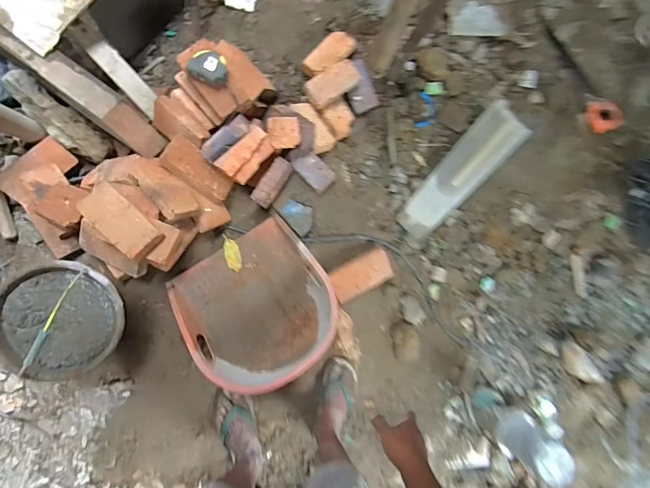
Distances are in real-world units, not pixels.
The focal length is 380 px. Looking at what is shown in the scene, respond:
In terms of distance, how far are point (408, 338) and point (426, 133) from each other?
2.261ft

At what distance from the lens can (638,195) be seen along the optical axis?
1.308 metres

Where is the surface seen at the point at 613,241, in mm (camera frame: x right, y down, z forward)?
(1011, -9, 1323)

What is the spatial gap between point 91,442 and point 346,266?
93.1 cm

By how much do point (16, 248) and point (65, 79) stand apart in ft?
1.758

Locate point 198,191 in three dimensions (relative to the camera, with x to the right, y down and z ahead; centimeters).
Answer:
(-36.4, -15.0, 108.2)

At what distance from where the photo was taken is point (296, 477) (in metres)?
1.205

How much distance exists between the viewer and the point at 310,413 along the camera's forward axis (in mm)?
1212

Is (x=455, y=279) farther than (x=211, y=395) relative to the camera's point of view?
Yes

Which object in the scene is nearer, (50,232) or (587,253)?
(50,232)

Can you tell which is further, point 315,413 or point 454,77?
point 454,77

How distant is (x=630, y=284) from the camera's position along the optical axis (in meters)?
1.378

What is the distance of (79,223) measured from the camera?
103.2cm

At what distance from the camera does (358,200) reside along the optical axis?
1223 mm

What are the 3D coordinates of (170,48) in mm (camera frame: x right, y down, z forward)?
(-527, -668, 1289)

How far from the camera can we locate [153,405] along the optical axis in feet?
3.764

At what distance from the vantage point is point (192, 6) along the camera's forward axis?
1.307 m

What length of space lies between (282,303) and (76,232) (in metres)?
0.615

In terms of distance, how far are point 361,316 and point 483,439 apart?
1.971 ft

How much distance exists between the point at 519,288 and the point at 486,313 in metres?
0.149

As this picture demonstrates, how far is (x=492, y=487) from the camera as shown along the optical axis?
1273mm
